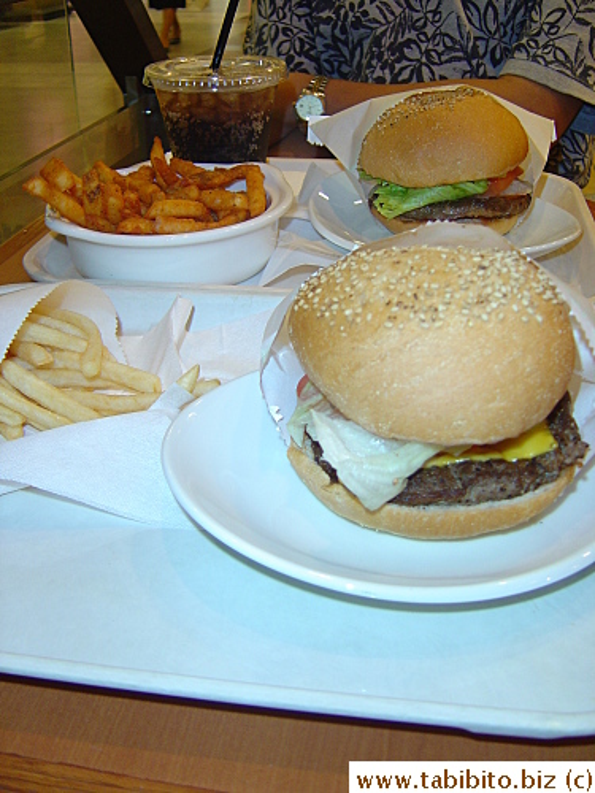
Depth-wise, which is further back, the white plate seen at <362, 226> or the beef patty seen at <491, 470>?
I think the white plate.
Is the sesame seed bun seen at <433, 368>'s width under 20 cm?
Yes.
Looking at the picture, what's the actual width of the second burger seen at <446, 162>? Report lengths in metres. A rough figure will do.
Something like 0.10 m.
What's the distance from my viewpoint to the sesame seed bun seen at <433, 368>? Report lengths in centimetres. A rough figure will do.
Its depth is about 43 cm.
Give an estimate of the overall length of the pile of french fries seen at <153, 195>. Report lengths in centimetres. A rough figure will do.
It comes to about 14 cm.
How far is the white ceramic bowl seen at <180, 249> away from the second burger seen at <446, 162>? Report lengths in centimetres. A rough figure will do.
About 17 cm.
